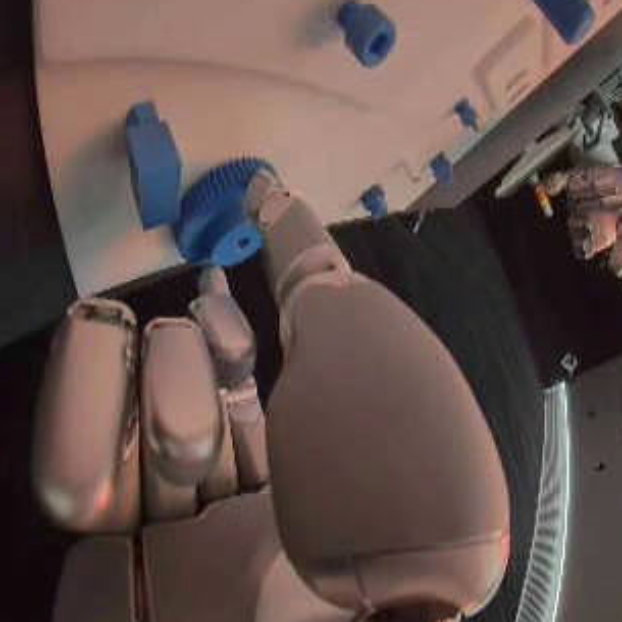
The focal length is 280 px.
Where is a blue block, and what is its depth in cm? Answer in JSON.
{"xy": [149, 166], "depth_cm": 6.1}
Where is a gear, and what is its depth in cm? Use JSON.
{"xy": [219, 213], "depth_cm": 11.4}
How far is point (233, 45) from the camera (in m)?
0.055
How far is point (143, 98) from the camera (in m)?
0.064
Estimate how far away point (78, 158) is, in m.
0.067
